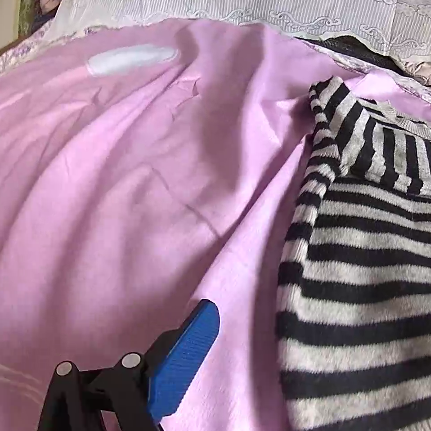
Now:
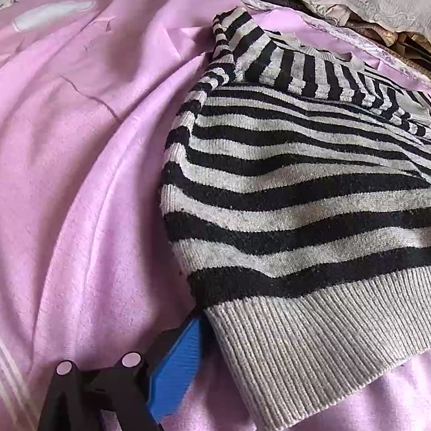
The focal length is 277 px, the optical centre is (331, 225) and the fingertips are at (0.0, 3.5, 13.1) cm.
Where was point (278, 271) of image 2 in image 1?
[381, 406]
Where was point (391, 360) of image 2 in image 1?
out of view
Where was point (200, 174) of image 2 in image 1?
[314, 310]
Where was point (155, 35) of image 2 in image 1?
[251, 117]
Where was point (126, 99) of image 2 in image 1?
[229, 216]
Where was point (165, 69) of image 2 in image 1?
[267, 166]
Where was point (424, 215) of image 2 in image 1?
out of view
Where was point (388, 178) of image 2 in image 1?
out of view
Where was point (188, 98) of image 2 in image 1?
[297, 217]
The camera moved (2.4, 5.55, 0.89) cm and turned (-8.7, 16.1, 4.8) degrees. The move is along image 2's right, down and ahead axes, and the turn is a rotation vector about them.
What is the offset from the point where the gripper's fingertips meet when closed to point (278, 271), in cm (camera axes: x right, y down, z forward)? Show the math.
Same point in image 1: (381, 406)
Lens distortion: too large to triangulate
Depth by eye ≈ 13.6 cm
Right of the camera = (x - centre x) · depth / focal length = (278 - 331) · 13.6 / 277 = -2.6 cm
Down from the camera = (y - centre y) · depth / focal length = (271 - 225) · 13.6 / 277 = 2.3 cm
Offset = (right, down, depth) - fingertips = (-2.6, 2.3, 13.6) - (0.0, 3.5, 13.1) = (-2.6, -1.2, 0.5) cm
If I closed now, would that point be between the fingertips? maybe
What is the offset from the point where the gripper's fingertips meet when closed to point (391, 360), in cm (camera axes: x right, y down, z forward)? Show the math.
Same point in image 1: out of view, so can't triangulate
Depth by eye ≈ 12.0 cm
Right of the camera ≈ 2.9 cm
Down from the camera ≈ 6.5 cm
Offset = (right, down, depth) - fingertips = (2.9, 6.5, 12.0) - (0.0, 3.5, 13.1) = (2.9, 3.0, -1.1) cm
If I closed now, would that point be between the fingertips? no
